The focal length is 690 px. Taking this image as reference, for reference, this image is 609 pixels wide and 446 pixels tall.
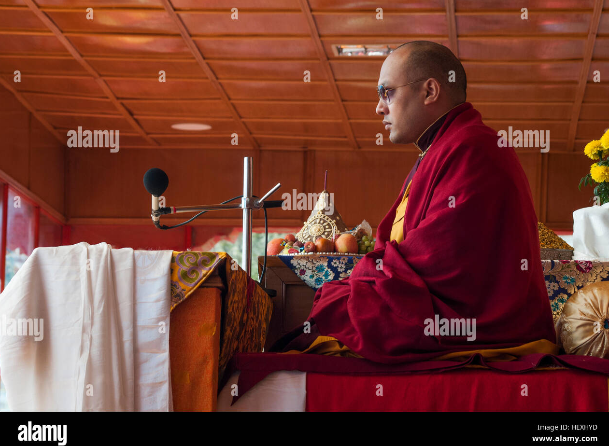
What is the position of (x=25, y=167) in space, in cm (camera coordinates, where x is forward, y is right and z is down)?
(872, -350, -69)

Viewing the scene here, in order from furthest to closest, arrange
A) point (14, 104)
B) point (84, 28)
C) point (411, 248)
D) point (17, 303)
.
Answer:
point (14, 104), point (84, 28), point (411, 248), point (17, 303)

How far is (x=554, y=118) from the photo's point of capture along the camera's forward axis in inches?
331

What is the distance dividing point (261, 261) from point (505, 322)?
50.2 inches

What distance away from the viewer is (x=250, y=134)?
9539 millimetres

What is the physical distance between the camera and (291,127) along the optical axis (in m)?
9.24

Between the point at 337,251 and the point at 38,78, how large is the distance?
20.9 feet

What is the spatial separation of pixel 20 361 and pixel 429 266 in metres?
1.17

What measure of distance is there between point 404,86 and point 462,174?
0.55 meters

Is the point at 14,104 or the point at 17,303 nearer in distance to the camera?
the point at 17,303

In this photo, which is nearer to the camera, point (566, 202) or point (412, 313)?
point (412, 313)

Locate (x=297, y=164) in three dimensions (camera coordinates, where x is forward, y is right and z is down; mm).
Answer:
(9925, -96, -838)

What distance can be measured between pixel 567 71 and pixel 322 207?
5.06 meters

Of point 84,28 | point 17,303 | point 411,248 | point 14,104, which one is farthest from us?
point 14,104

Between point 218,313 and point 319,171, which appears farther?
point 319,171

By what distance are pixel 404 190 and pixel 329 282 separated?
526mm

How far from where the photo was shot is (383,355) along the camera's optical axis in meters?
1.98

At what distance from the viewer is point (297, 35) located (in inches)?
283

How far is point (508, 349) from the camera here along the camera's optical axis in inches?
80.7

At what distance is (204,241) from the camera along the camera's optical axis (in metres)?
10.1

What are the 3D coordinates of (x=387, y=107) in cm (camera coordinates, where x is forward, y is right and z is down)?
(265, 32, -44)

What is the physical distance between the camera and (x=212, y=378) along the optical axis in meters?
1.84

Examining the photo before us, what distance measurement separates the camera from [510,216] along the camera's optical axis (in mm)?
2185
